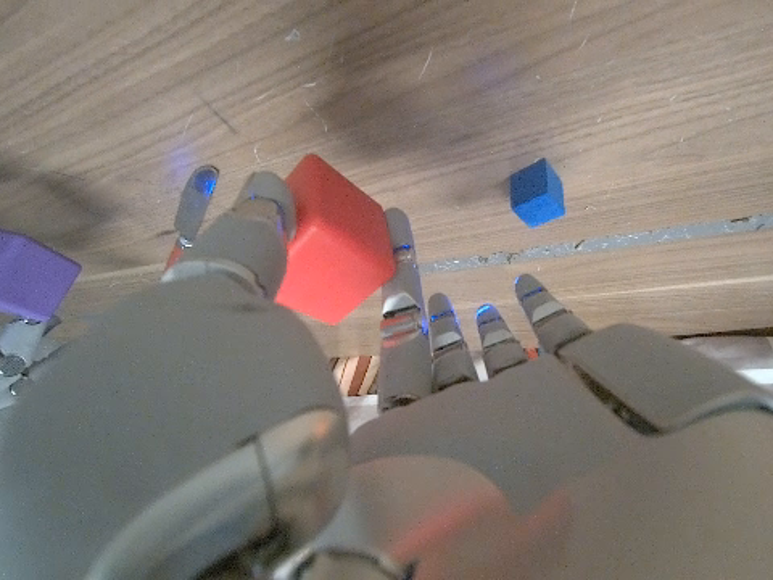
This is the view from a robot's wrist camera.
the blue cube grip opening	3.2 cm
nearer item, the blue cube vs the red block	the red block
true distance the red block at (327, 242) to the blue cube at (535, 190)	13.6 cm
